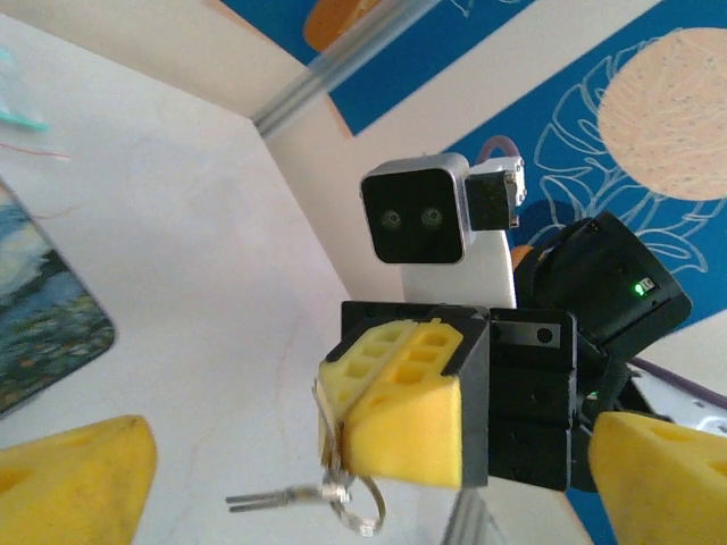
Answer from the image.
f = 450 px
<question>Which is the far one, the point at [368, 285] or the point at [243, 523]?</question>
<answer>the point at [368, 285]</answer>
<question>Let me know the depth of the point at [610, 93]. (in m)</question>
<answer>around 0.647m</answer>
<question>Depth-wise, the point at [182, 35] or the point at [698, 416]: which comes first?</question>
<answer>the point at [698, 416]</answer>
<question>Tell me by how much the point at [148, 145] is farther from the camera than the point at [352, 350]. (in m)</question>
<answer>around 0.332m</answer>
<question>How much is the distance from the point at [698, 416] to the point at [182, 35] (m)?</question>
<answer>around 0.656m</answer>
